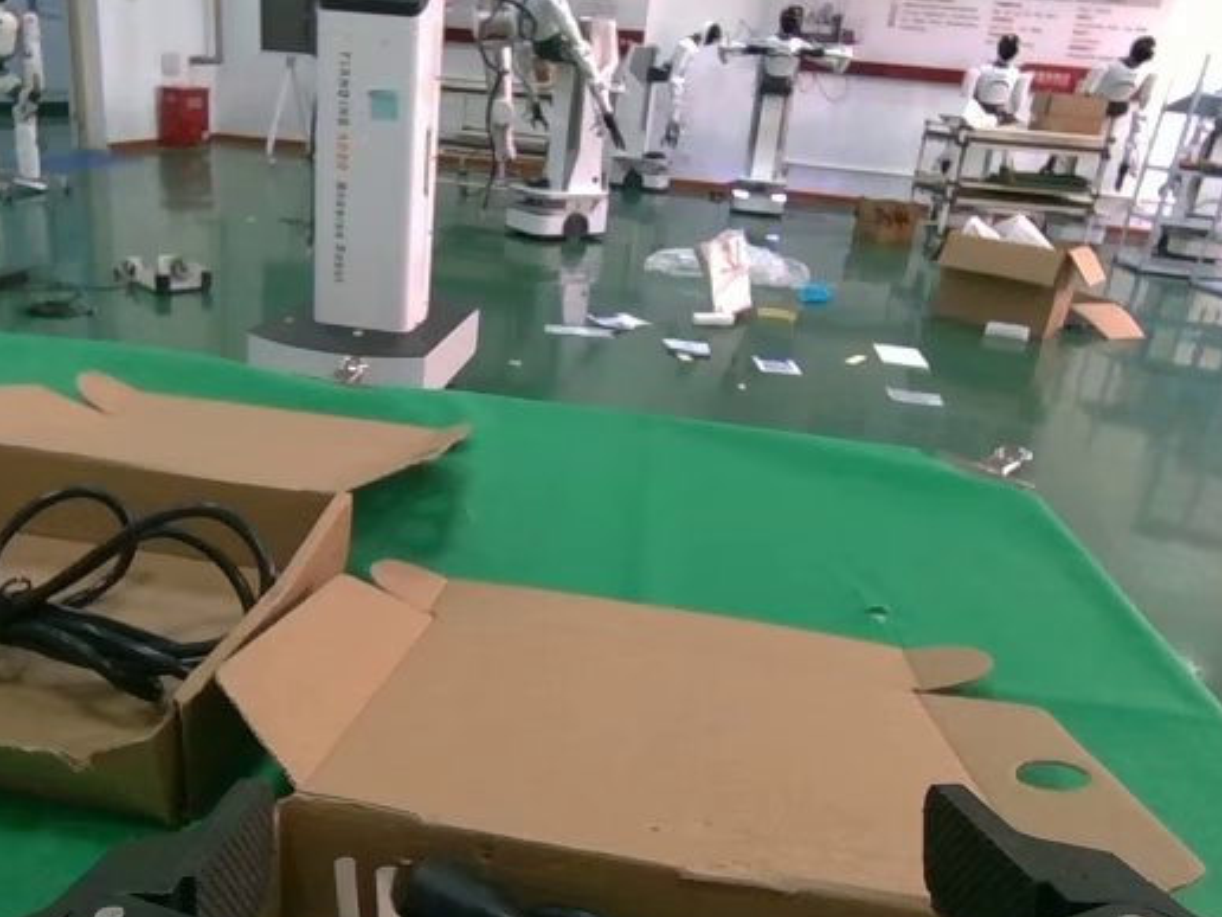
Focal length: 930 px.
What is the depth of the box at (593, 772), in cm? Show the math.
Physical size: about 30.5 cm
Endpoints: (262, 737), (1168, 835)
Size in the image = sqrt((1168 - 262)^2 + (835 - 737)^2) = 911 px
Distance from the camera = focal length * physical size / size in the image = 930 * 30.5 / 911 = 31.1 cm
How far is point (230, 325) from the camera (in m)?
3.578
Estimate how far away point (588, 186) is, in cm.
553.7
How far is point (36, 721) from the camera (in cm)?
38.0
